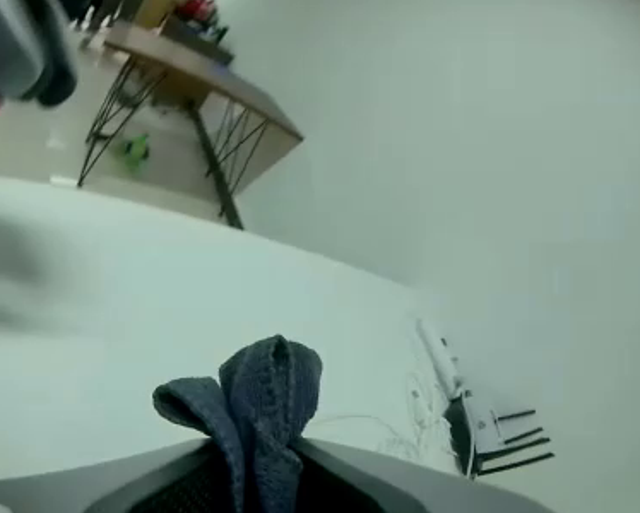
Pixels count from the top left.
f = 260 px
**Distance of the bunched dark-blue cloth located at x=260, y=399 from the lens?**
About 8.8 cm

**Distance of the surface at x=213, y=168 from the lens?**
About 183.9 cm

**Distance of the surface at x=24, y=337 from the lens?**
About 10.4 cm

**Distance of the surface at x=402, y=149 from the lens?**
About 105.6 cm

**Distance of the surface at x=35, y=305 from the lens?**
About 12.2 cm

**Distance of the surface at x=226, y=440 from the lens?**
About 7.6 cm

